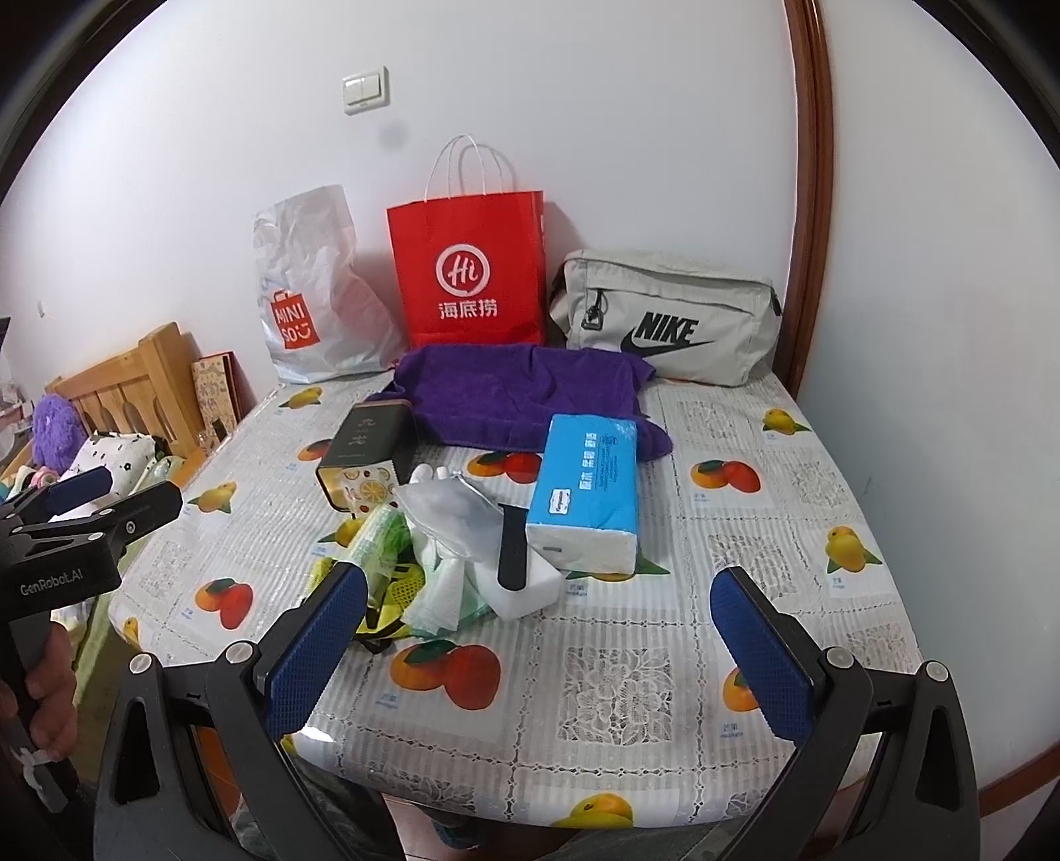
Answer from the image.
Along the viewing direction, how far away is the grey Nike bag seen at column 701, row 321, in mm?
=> about 550 mm
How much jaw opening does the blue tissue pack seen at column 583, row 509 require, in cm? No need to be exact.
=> about 8 cm
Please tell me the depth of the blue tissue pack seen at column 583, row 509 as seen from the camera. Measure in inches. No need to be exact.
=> about 12 in
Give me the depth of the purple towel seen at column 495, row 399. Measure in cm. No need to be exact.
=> about 55 cm
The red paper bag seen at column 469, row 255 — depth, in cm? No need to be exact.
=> about 56 cm
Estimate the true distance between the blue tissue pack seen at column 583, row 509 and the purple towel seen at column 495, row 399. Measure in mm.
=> about 278 mm
